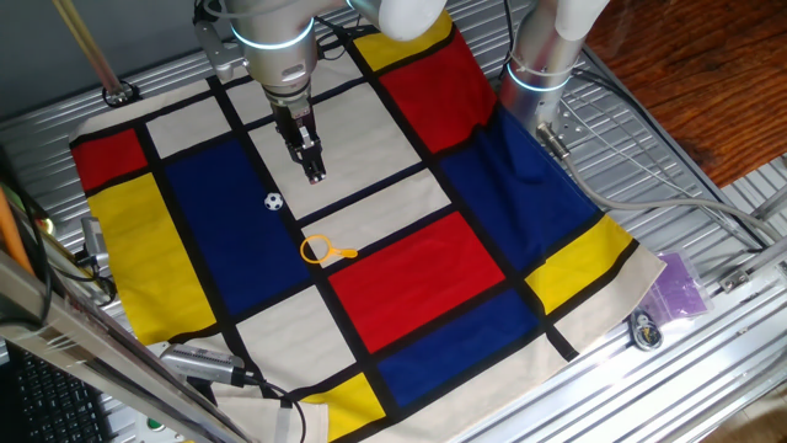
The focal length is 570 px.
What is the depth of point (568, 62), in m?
1.02
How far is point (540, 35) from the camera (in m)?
0.98
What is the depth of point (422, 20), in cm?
64.3
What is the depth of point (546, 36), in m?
0.97
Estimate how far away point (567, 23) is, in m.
0.93
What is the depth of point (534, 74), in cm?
105.0
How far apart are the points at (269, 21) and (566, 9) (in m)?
0.49
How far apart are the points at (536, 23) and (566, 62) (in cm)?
9.7
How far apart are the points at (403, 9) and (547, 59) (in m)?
0.48
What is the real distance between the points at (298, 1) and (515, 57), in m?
0.54
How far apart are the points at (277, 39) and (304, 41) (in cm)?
4.1
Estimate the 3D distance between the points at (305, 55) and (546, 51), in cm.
47.9
